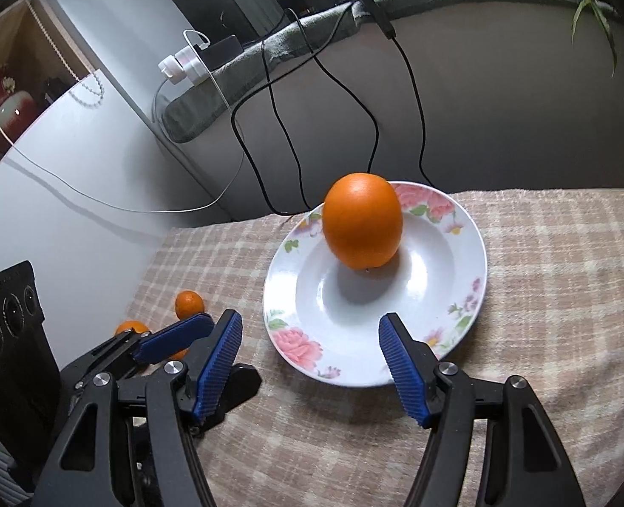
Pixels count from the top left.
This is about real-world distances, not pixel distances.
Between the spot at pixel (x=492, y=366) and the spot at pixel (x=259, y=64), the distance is 0.406 m.
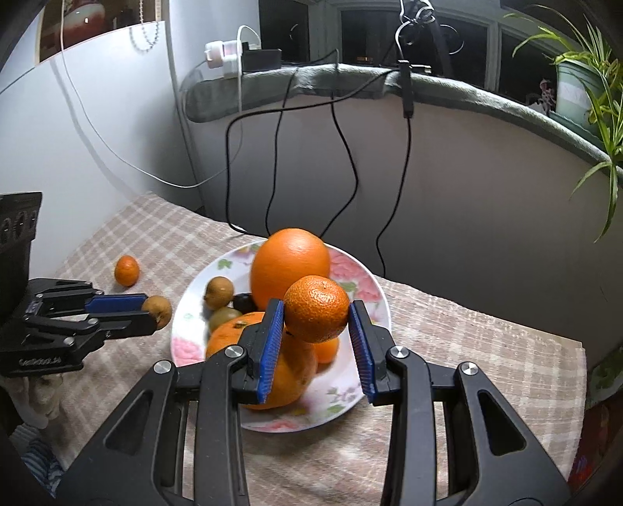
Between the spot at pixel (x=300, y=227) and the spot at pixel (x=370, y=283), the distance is 0.267 m.
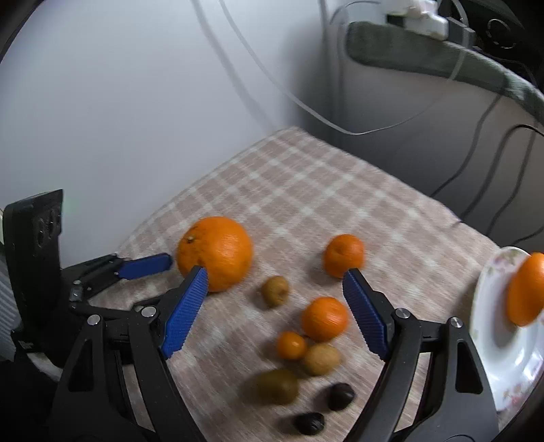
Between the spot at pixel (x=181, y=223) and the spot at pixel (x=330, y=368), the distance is 0.234 m.
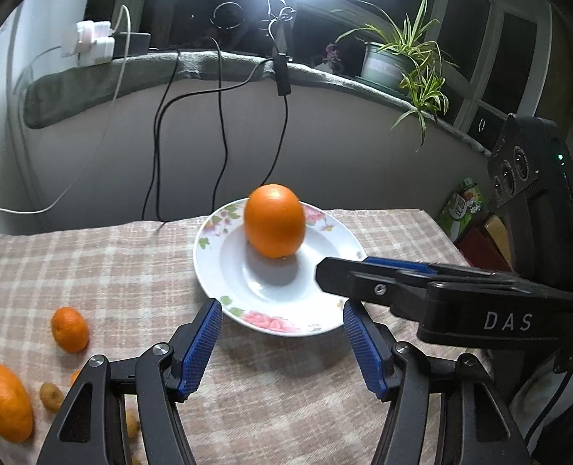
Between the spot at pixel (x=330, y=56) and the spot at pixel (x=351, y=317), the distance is 1.149 m.
